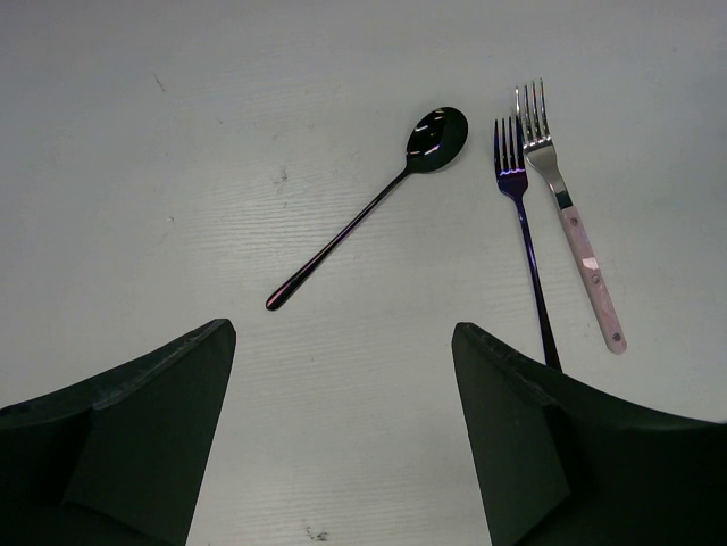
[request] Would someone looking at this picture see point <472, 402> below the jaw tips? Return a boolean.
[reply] True
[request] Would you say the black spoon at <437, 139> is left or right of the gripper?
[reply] Right
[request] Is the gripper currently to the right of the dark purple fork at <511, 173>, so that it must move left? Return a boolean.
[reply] False
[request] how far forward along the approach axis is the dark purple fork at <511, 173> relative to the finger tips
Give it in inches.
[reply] 7.9in
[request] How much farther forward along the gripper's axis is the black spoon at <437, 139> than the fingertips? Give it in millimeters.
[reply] 213mm
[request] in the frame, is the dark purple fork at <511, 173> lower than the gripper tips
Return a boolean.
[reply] False
